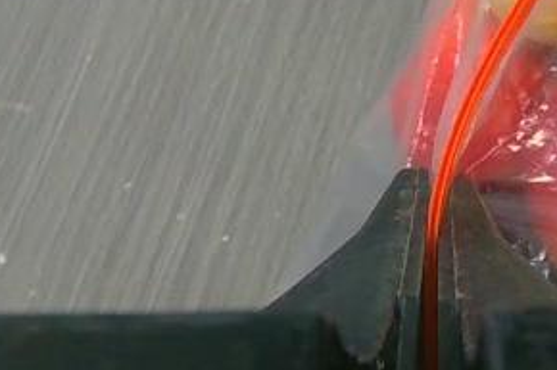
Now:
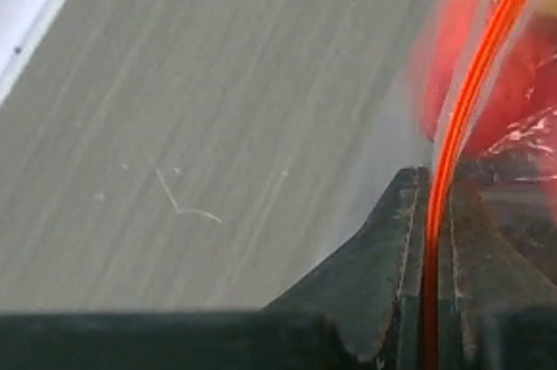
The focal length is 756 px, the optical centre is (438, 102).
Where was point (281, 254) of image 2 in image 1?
[85, 130]
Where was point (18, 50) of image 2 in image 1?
out of view
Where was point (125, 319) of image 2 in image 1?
on the gripper
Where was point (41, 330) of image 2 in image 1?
on the gripper
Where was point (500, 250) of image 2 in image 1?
on the gripper
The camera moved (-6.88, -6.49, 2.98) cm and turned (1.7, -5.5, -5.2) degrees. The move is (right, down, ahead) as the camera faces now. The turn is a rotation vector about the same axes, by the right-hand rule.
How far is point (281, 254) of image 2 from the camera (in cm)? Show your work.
Match in image 1: (85, 130)
Lens distortion: small
Corrected for the turn = (85, 130) rotated by (-1.7, 5.5, 5.2) degrees = (167, 123)
Parallax in y = 123 - 254 = -131 px
Pixels from centre = 123 - 102 = 21 px
Depth = (focal length × move down - pixels from centre × move ahead) / parallax = (756 × (-6.49) - 21 × 2.98) / (-131) = (-4906.44 - 62.58) / (-131) = -4969.02 / (-131) = 37.9 cm
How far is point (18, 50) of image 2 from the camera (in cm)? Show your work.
Match in image 1: out of view, so can't triangulate
Depth by eye ≈ 48.7 cm
